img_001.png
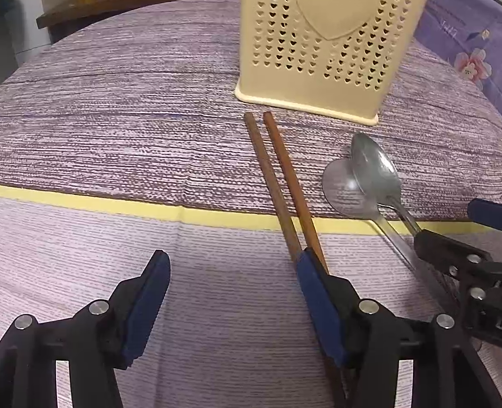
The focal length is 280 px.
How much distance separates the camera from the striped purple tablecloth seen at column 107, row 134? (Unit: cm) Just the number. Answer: 19.0
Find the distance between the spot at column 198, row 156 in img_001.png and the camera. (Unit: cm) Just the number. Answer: 18.4
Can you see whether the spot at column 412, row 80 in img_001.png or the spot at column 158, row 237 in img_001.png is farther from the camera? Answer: spot at column 412, row 80 in img_001.png
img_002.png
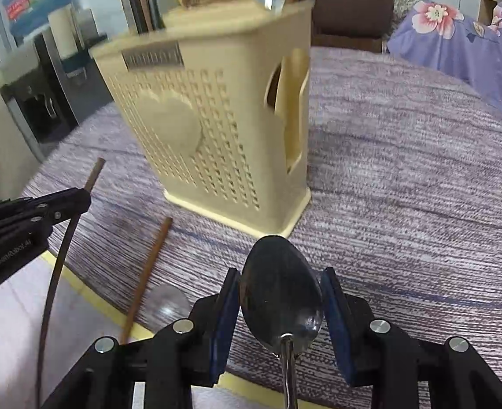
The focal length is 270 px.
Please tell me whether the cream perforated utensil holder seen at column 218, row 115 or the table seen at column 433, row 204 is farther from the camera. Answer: table
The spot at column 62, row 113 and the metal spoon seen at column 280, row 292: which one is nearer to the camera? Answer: metal spoon seen at column 280, row 292
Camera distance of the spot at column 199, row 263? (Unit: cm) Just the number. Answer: 20.4
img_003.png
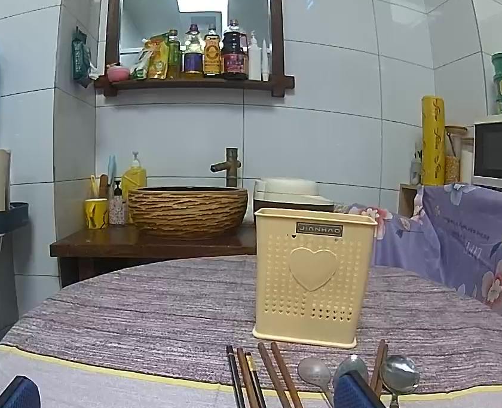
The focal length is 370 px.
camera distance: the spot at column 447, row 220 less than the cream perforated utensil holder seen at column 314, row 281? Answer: No.
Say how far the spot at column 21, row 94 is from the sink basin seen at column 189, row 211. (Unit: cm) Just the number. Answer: 65.8
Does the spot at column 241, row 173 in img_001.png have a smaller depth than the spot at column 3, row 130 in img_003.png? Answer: Yes.
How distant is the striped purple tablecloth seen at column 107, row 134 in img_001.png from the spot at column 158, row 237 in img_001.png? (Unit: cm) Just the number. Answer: 10.5
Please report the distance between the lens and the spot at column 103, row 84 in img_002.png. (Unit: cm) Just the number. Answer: 86.4
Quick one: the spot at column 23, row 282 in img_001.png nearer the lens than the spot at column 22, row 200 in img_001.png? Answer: Yes.
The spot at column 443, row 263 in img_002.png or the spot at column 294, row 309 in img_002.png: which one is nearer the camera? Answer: spot at column 294, row 309 in img_002.png
